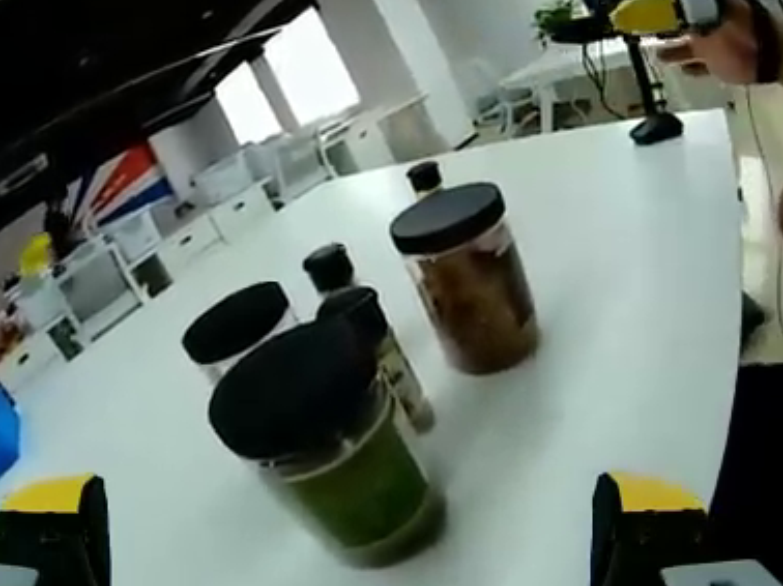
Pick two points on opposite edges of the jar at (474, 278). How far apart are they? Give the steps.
Physical size ≈ 7.3 cm
Edges: (424, 302), (518, 258)
Size in pixels = √((518 − 424)² + (302 − 258)²) = 104 px
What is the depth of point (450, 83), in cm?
419.5
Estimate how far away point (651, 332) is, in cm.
25.8
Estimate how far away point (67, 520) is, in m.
0.071
